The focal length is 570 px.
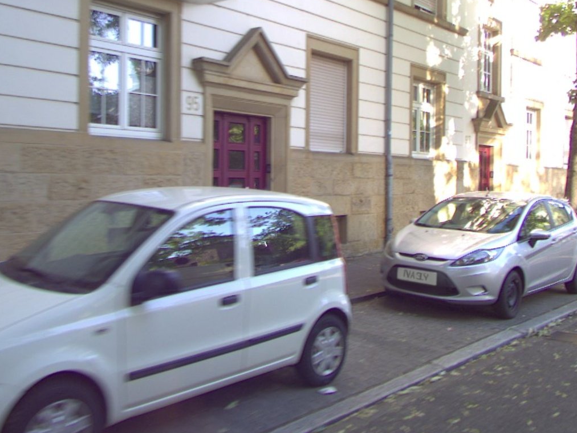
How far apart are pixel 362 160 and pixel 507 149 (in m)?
6.95

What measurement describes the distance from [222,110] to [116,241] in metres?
5.48

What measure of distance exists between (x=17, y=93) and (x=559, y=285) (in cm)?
833

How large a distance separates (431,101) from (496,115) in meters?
2.94

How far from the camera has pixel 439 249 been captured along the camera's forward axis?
709cm

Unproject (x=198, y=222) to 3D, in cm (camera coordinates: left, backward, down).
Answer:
(60, -370, 4)

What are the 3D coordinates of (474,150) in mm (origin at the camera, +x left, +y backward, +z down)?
(-4596, -14738, -1595)

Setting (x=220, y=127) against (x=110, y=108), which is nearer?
(x=110, y=108)

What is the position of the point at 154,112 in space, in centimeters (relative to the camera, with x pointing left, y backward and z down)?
(191, -782, -142)

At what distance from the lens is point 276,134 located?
9425 millimetres

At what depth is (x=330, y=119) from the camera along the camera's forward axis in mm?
10656

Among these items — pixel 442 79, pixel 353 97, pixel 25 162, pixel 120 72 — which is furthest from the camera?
pixel 442 79

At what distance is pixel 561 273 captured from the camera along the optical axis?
8078 millimetres

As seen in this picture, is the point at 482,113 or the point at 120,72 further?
the point at 482,113

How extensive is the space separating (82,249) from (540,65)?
17371mm

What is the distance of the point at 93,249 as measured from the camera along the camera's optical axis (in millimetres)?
3447

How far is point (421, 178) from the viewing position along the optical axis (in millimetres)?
12763

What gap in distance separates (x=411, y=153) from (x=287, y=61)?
4.22 m

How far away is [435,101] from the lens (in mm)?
13578

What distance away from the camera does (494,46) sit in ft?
51.8

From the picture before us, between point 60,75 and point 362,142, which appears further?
point 362,142

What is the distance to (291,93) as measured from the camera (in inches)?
370

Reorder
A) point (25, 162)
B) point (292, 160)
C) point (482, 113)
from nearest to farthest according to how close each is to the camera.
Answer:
point (25, 162) → point (292, 160) → point (482, 113)
